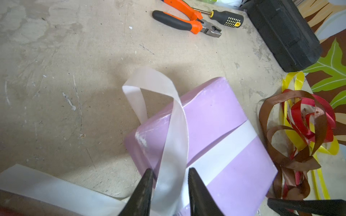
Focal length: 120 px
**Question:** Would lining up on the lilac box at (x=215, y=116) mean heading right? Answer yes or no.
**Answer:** Yes.

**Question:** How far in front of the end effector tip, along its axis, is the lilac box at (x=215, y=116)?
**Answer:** 2.0in.

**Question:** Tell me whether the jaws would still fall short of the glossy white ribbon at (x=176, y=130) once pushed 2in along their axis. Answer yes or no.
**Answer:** No.

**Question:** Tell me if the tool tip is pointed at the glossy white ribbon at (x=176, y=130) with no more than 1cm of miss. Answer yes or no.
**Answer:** No.

